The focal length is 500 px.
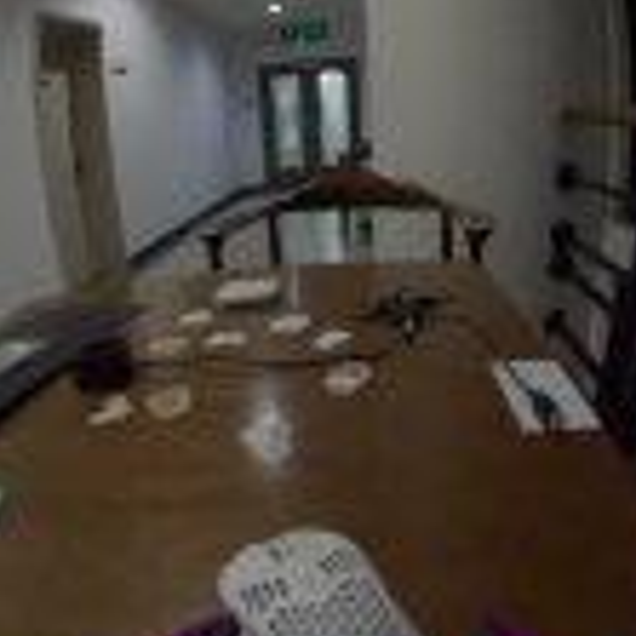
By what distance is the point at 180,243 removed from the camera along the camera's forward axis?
465.2 centimetres

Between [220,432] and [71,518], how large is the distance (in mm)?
119

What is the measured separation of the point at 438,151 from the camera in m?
1.481

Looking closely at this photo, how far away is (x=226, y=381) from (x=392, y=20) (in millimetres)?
1536

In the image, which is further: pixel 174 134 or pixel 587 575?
pixel 174 134

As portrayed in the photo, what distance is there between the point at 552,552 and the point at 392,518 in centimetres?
8.7

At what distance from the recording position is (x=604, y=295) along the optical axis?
49.11 inches

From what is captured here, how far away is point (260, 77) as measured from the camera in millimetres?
6451

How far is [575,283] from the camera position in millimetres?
1430

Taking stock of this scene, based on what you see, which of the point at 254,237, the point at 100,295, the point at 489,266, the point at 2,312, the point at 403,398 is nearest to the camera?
the point at 403,398

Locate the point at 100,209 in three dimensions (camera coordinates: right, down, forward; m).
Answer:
(-1.659, -0.922, 3.566)

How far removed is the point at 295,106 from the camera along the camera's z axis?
659.4cm

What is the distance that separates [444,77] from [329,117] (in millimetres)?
5641

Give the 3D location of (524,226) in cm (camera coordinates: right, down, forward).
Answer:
(61.1, -30.7, 143.0)

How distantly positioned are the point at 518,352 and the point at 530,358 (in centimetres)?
1.5

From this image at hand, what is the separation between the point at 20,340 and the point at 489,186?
130.6cm

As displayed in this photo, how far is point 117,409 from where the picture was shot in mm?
382

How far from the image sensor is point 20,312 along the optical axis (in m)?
0.694

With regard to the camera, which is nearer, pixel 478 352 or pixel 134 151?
pixel 478 352

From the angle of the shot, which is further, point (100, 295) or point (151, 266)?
point (151, 266)

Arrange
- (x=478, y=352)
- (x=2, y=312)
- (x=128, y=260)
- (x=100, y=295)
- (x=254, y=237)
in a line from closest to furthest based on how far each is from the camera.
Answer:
1. (x=478, y=352)
2. (x=100, y=295)
3. (x=2, y=312)
4. (x=128, y=260)
5. (x=254, y=237)

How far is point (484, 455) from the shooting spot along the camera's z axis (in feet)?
0.954

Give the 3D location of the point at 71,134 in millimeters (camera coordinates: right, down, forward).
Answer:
(-1867, -1526, 3324)
